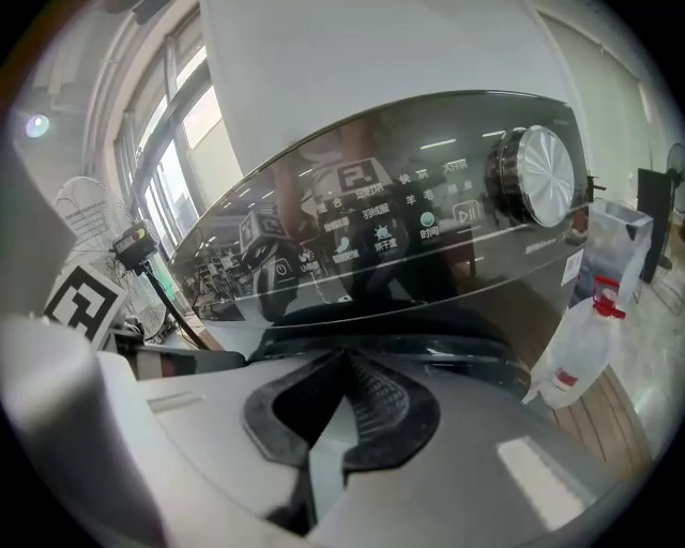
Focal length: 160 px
Kindly provide the distance between pixel (405, 237) and pixel (307, 146). [cm] No need to be exact.

9

What is the distance between pixel (197, 292) and pixel (333, 177), measured point to point in cm? No need to be exact.

27

Which of the two, pixel (229, 320) or pixel (451, 193), is further from the camera?

pixel (229, 320)

